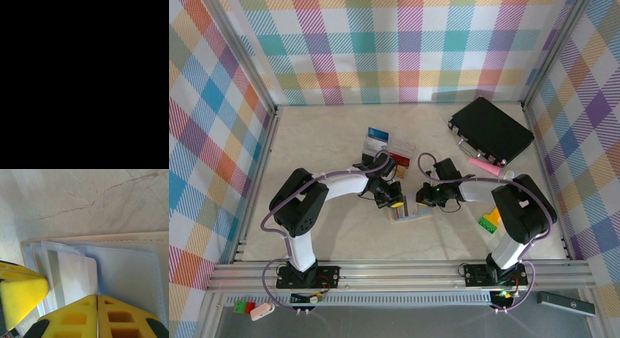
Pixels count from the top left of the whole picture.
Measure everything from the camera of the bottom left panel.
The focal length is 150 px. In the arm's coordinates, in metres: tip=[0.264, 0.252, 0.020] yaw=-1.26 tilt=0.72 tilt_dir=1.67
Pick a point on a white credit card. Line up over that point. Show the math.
White credit card: at (92, 275)
Where the gripper would land: (105, 296)
Offset right in the image ≈ -0.008 m
Offset up in the image ≈ 0.015 m
Image right, in the arm's axes = (cos(yaw), sin(yaw)) = (cos(-1.26), sin(-1.26)) = (0.306, -0.952)
Image up, in the arm's axes = (-sin(yaw), cos(yaw)) = (0.952, 0.306)
Move = offset right × image right + offset up × image up = -0.008 × (0.306, -0.952) + 0.015 × (0.952, 0.306) = (0.012, 0.012) m
Target = tip + move = (0.264, 0.252) + (0.012, 0.012) = (0.276, 0.264) m
Length of the move = √(0.012² + 0.012²) = 0.017 m
Lined up already (within 0.02 m)? 0.017 < 0.02, so yes
